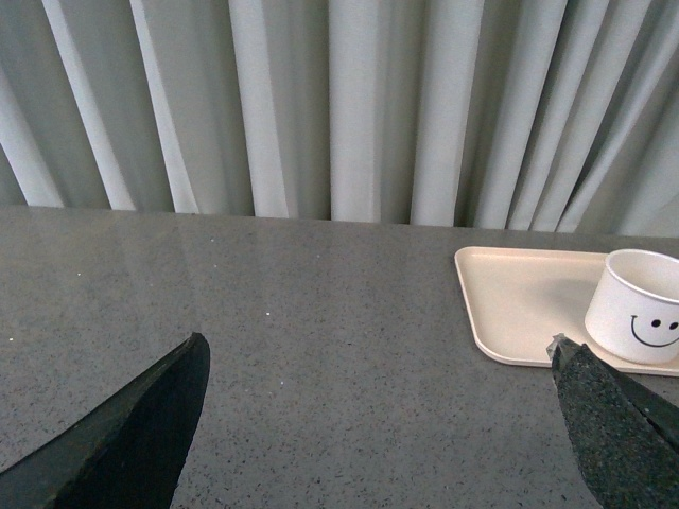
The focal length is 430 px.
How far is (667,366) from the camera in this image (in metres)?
0.422

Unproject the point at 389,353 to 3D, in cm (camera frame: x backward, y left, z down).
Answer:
(-43.8, -5.3, 9.6)

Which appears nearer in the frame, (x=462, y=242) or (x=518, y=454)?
(x=518, y=454)

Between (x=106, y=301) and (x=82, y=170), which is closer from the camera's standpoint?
(x=106, y=301)

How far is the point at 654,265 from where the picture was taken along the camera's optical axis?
1.465 feet

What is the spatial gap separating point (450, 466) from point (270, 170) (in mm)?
487

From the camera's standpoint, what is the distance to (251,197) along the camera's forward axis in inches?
28.63

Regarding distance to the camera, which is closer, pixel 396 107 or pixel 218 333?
pixel 218 333

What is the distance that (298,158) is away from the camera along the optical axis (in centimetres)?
67.0

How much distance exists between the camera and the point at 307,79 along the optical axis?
2.000 ft

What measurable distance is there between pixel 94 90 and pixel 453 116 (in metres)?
0.513

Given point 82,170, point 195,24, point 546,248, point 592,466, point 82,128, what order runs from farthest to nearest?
point 82,170 > point 82,128 > point 546,248 > point 195,24 > point 592,466

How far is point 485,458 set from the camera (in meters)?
0.336

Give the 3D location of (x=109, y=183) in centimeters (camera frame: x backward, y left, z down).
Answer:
(-70.4, 38.3, -12.9)

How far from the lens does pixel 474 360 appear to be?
430mm

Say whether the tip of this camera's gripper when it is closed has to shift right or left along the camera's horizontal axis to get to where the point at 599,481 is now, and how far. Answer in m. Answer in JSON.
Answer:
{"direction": "right", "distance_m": 0.043}

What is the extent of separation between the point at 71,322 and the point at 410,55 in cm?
54.5

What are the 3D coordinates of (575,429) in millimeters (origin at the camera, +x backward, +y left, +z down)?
(-89, -50, 36)

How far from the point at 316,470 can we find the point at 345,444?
0.032m

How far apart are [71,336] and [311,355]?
0.863ft

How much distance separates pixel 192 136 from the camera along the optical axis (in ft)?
2.090

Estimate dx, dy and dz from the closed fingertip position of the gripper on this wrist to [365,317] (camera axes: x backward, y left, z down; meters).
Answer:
(-0.387, -0.022, 0.044)

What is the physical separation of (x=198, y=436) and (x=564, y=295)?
1.481 feet

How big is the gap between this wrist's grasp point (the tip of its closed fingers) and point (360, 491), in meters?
0.258

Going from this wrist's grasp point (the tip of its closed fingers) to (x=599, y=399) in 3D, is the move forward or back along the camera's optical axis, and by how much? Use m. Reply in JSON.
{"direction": "back", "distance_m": 0.020}

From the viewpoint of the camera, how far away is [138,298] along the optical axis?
0.518m

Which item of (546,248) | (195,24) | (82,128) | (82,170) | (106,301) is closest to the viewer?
(106,301)
